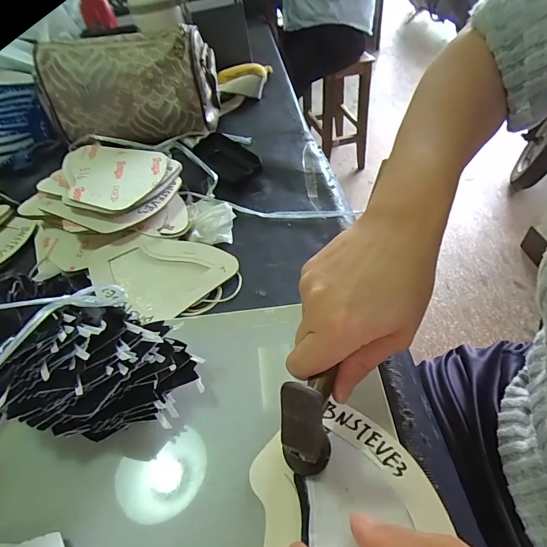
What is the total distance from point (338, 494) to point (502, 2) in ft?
1.124

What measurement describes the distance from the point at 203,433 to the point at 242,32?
81.1cm

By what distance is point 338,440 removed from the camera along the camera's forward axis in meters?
0.233

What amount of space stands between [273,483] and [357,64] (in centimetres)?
168.3

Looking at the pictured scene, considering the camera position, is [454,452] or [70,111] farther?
[70,111]

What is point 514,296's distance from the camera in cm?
116.3

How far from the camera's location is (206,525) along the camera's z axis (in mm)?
216

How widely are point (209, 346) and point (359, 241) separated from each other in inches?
5.87

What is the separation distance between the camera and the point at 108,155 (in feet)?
1.486

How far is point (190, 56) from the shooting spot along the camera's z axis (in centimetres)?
47.0

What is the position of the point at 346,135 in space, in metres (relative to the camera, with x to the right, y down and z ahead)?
(0.408, -0.774, 2.007)

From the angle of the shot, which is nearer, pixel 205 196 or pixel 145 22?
pixel 205 196

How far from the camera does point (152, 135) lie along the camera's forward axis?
0.536 meters

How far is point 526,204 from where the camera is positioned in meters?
1.428

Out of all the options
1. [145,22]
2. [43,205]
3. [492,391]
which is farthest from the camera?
[145,22]

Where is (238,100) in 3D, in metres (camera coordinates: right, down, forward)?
(-0.061, -0.304, 0.629)

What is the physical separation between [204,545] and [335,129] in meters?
1.955

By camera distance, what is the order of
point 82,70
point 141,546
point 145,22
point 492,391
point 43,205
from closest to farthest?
point 141,546 < point 492,391 < point 43,205 < point 82,70 < point 145,22

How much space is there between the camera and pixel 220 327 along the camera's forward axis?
307 mm

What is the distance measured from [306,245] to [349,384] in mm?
203

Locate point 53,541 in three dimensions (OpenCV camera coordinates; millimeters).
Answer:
(-127, 155, 207)

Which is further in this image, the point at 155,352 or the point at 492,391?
the point at 492,391

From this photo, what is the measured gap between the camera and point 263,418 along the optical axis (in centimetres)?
24.9
